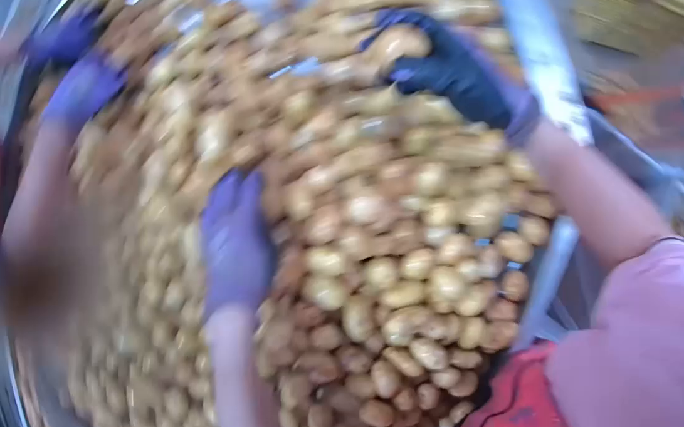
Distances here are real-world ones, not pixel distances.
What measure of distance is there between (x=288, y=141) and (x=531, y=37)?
0.34 meters

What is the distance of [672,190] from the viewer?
0.59 meters

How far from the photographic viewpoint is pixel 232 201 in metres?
0.40

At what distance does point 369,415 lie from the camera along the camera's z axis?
43.7cm

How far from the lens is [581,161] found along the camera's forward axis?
0.28m

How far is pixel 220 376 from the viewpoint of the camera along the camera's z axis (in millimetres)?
340

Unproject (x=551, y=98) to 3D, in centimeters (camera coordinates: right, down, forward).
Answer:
(26.0, -14.6, 42.3)

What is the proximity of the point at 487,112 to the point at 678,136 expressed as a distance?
4.057ft

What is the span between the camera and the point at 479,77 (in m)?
0.28

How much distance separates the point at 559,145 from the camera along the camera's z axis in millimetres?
288

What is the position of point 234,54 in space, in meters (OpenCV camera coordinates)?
(-0.156, -0.208, 0.485)

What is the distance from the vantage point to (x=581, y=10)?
41.99 inches

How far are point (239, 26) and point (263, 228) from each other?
0.958ft

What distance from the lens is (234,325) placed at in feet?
1.15

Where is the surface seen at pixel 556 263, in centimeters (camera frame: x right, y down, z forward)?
(27.3, 7.1, 44.5)
